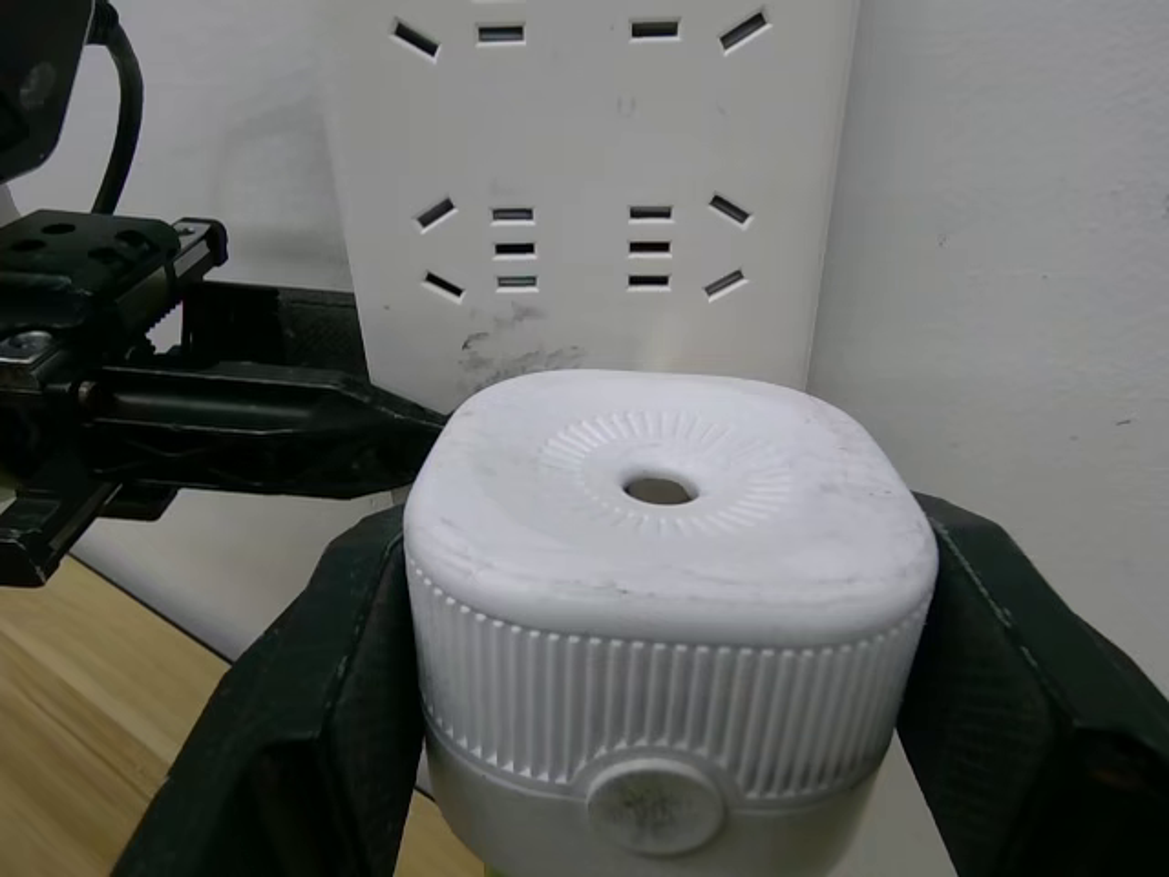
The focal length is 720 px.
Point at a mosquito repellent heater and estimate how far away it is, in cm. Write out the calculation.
Location: (656, 547)
Edge pixels: (413, 623), (925, 623)
Apparent size = 925 - 413 = 512 px
True size: about 5.0 cm
Depth = focal length * true size / apparent size = 720 * 5.0 / 512 = 7.0 cm
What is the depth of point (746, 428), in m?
0.095
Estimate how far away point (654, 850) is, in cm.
6.9
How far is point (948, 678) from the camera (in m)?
0.073
